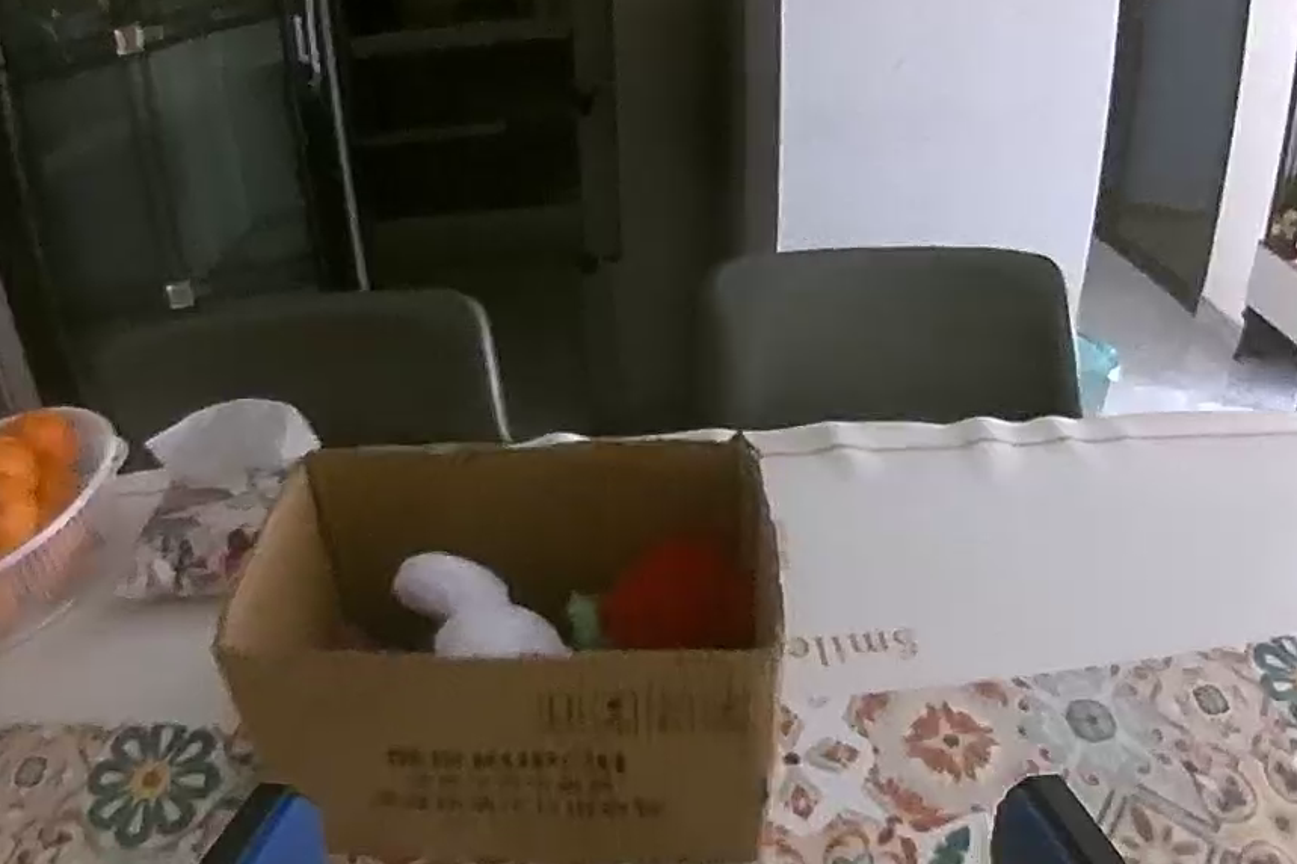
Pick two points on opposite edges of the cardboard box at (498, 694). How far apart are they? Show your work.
Physical size ≈ 20.3 cm
Edges: (496, 447), (500, 858)
Apparent size = √((500 − 496)² + (858 − 447)²) = 411 px
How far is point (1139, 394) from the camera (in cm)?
230.2
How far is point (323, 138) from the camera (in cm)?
142.4
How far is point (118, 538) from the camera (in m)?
0.664
